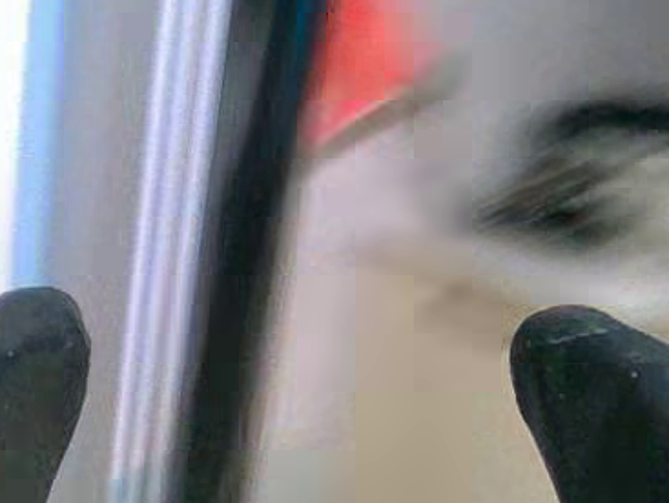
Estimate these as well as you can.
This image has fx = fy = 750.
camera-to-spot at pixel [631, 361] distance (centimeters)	8.1
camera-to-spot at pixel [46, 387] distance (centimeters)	7.9
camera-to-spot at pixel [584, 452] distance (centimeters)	9.0
